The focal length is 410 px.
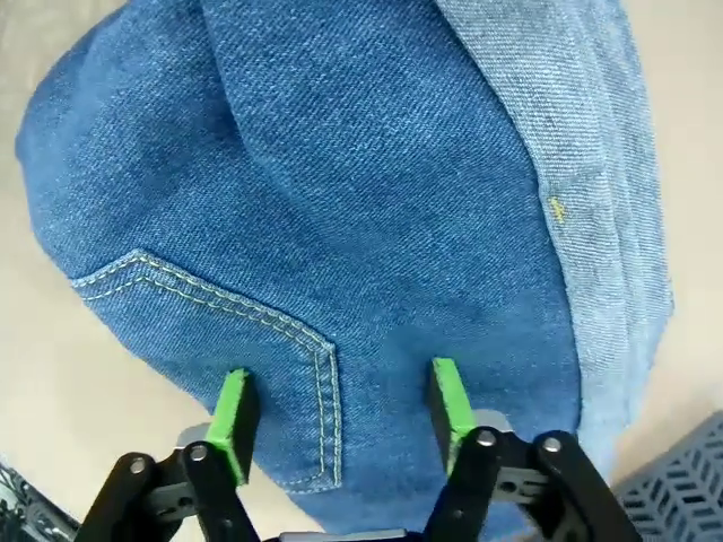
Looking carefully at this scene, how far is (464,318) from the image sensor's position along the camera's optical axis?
120mm

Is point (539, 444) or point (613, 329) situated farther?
point (613, 329)

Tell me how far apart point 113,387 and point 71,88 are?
0.472 ft

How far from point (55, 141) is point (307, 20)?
7.1 centimetres

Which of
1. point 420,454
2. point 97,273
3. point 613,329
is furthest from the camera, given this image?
point 420,454

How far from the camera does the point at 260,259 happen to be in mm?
105

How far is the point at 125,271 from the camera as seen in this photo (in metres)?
0.098

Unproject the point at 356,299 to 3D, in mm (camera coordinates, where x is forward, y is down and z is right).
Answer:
(115, 6, -2)

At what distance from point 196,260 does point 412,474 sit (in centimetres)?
11.5

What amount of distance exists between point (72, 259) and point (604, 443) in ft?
0.709

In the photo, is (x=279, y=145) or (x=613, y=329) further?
(x=613, y=329)

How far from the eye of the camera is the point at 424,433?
0.140 meters

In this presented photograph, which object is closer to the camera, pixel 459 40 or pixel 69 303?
pixel 459 40

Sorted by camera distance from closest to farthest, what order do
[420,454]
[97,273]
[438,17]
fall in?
[438,17] → [97,273] → [420,454]

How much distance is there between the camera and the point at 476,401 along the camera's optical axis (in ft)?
0.448

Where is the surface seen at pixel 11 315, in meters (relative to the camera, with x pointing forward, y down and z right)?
(0.152, 0.018, -0.176)

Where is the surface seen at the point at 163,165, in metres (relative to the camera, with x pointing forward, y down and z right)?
(0.088, -0.027, -0.048)

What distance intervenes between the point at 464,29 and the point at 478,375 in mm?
103

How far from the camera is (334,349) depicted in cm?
12.1

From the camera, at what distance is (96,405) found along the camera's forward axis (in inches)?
6.85

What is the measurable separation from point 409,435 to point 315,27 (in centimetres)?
12.9

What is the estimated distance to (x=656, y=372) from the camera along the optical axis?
17.8 centimetres

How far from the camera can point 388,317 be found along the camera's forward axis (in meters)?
0.119
